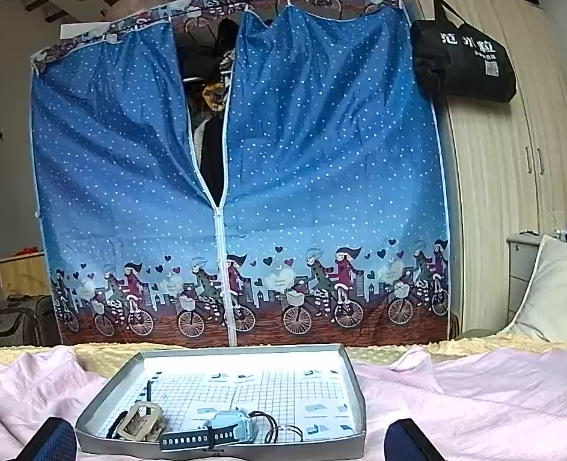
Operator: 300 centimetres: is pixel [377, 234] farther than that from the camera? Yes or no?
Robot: No
